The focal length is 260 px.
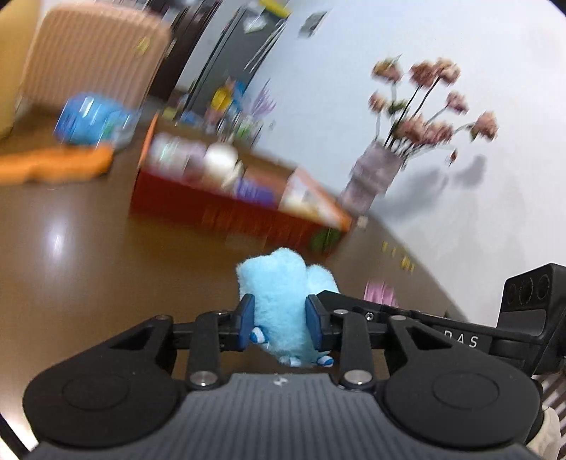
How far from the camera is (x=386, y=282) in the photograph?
505 mm

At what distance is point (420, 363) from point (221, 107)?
2801mm

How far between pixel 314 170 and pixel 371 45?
859mm

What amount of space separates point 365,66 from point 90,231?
151.2cm

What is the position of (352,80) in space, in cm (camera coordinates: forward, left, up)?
(127.6, -40.3, 88.3)

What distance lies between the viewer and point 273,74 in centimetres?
222.9

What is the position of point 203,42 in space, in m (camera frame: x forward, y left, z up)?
(3.480, 1.340, 3.295)

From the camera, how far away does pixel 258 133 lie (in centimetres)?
211.2

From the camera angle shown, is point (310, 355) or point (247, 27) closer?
point (310, 355)

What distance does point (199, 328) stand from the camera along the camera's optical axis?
0.284 ft

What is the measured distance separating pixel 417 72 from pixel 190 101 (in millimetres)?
2873

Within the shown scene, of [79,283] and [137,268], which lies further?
[137,268]

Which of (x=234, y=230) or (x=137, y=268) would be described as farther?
(x=234, y=230)

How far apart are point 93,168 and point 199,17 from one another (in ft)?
15.486

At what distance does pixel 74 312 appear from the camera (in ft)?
0.493

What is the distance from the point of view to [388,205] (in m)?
0.968

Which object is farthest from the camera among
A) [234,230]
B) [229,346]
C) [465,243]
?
[465,243]

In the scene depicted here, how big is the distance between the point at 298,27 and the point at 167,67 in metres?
2.718

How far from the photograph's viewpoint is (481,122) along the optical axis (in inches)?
20.86

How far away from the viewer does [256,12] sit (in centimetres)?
218.2

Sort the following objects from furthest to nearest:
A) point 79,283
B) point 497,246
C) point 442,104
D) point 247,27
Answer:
point 247,27, point 442,104, point 497,246, point 79,283

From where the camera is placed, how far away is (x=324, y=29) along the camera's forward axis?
1637mm

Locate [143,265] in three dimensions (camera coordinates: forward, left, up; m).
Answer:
(0.232, 0.135, -0.029)
